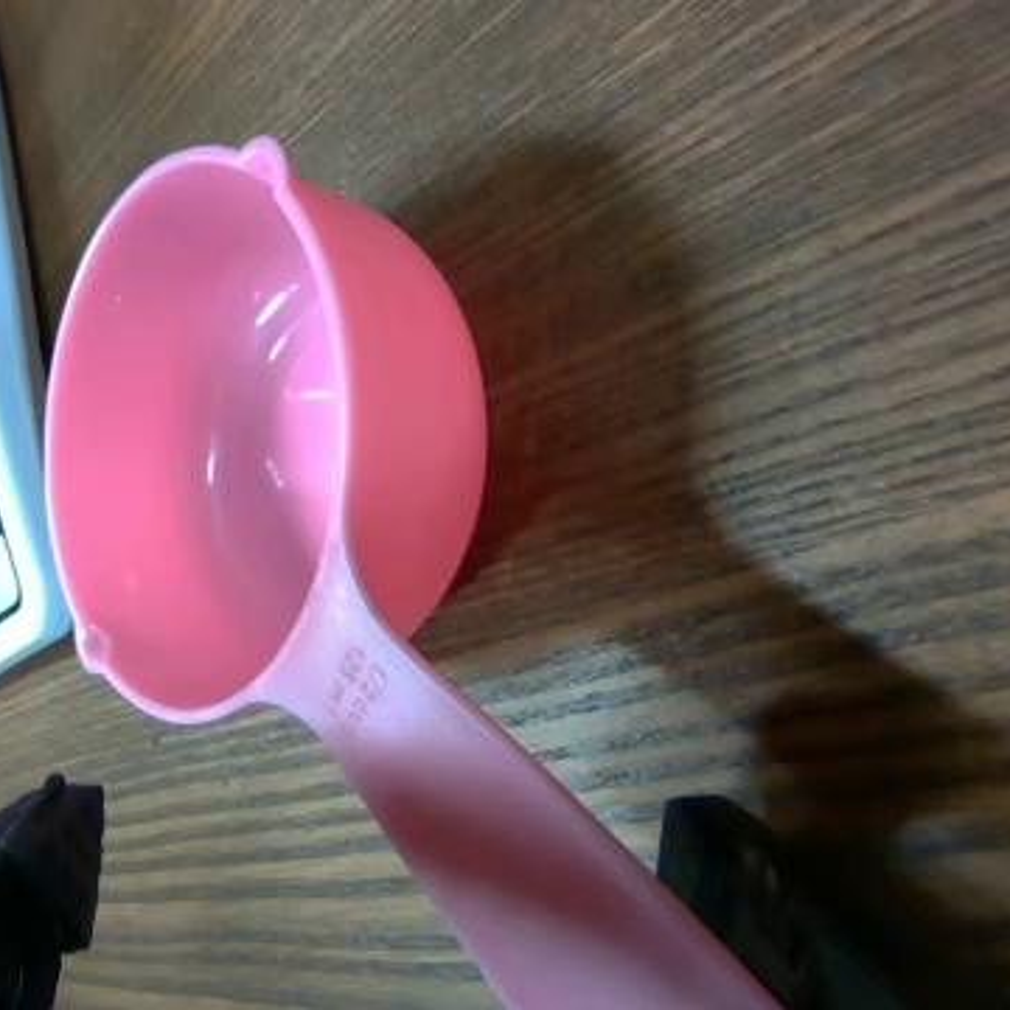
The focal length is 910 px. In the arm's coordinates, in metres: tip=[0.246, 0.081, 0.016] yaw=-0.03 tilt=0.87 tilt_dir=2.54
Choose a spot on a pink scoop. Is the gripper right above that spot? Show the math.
Pink scoop: at (267, 382)
Spot straight below the gripper: (550, 775)
Error right in the image: about -0.039 m
Error up in the image: about 0.052 m
Image right, in the arm's axes = (cos(yaw), sin(yaw)) = (cos(-0.03), sin(-0.03)) = (1.000, -0.030)
Image up, in the arm's axes = (-sin(yaw), cos(yaw)) = (0.030, 1.000)
Move = error right * image right + error up * image up = -0.039 * (1.000, -0.030) + 0.052 * (0.030, 1.000) = (-0.037, 0.053) m
New position = tip + move = (0.246, 0.081) + (-0.037, 0.053) = (0.209, 0.134) m
Length of the move = sqrt((-0.037)^2 + 0.053^2) = 0.065 m
Lined up (within 0.02 m)? 0.065 >= 0.02, so no
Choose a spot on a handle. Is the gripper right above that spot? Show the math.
Handle: at (573, 927)
Spot straight below the gripper: (550, 775)
Error right in the image: about 0.027 m
Error up in the image: about 0.002 m
Image right, in the arm's axes = (cos(yaw), sin(yaw)) = (cos(-0.03), sin(-0.03)) = (1.000, -0.030)
Image up, in the arm's axes = (-sin(yaw), cos(yaw)) = (0.030, 1.000)
Move = error right * image right + error up * image up = 0.027 * (1.000, -0.030) + 0.002 * (0.030, 1.000) = (0.027, 0.001) m
New position = tip + move = (0.246, 0.081) + (0.027, 0.001) = (0.273, 0.082) m
Length of the move = sqrt(0.027^2 + 0.001^2) = 0.027 m
Lined up (within 0.02 m)? 0.027 >= 0.02, so no
